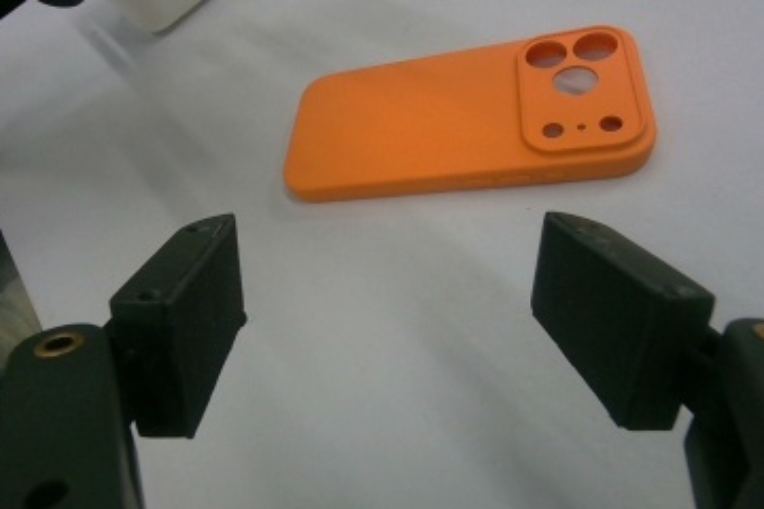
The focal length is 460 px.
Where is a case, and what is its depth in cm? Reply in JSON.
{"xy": [459, 113], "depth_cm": 19.9}
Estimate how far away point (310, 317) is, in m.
0.19
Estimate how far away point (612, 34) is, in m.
0.19
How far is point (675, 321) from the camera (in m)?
0.07
